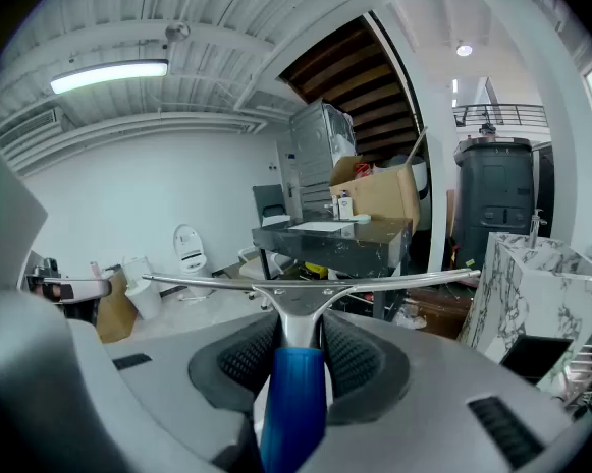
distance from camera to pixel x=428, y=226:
149 cm.
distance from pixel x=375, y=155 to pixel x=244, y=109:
250 cm.
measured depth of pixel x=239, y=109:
202 cm.
